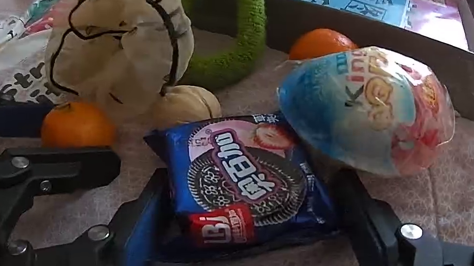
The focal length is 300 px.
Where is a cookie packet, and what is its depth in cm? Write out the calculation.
Location: (244, 181)
Edge pixels: (171, 194), (313, 173)
Apparent size = √((313 - 171)² + (194 - 173)²) = 144 px
Actual size ≈ 5.0 cm
Depth = focal length × actual size / apparent size = 300 × 5.0 / 144 = 10.4 cm
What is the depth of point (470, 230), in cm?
9.3
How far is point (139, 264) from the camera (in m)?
0.07
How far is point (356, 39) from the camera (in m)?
0.16
